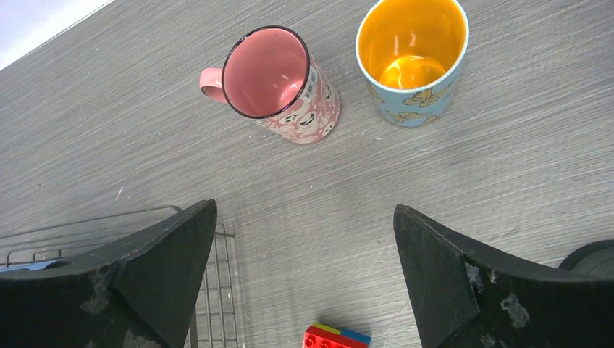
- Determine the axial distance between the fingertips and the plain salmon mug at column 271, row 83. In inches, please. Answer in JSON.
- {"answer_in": 8.2}
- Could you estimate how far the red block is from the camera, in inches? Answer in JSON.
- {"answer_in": 12.5}
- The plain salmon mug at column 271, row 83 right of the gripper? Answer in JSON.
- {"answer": false}
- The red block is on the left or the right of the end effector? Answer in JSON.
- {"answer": "right"}
